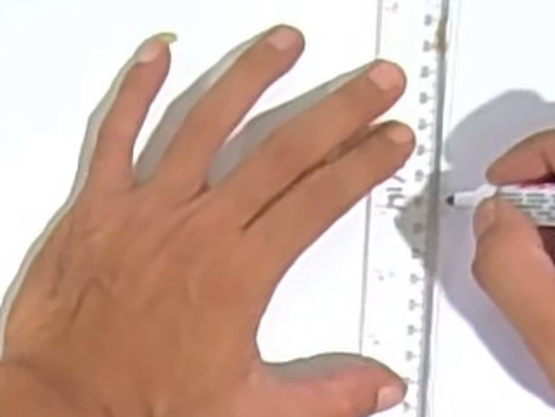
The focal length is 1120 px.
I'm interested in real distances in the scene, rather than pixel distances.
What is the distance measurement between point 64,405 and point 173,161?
10.3cm

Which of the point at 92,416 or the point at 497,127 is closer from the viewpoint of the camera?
the point at 92,416

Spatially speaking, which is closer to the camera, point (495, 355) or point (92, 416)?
point (92, 416)

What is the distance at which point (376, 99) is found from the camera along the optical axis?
0.43m

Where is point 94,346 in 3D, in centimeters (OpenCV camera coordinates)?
(-6.7, 5.1, 40.8)

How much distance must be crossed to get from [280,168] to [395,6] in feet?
0.27

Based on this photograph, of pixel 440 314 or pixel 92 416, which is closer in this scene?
pixel 92 416

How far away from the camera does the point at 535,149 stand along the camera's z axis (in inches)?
15.71

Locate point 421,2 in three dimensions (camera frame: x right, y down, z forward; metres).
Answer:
(0.055, -0.079, 0.447)

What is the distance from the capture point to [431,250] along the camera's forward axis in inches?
17.39

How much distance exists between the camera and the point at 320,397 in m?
0.42

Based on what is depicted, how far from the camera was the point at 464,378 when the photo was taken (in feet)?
1.44

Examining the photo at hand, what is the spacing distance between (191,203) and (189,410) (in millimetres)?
78

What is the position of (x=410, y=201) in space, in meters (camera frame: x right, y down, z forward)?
(0.051, -0.002, 0.442)

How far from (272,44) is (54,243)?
11.4 centimetres

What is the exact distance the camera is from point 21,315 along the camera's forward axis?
0.43 m

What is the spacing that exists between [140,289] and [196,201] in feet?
0.13

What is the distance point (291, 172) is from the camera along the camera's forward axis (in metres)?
0.42

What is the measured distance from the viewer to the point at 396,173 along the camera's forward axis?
44.0 cm

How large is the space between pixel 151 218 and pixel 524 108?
14.9cm

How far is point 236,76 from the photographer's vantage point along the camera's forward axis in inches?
17.20
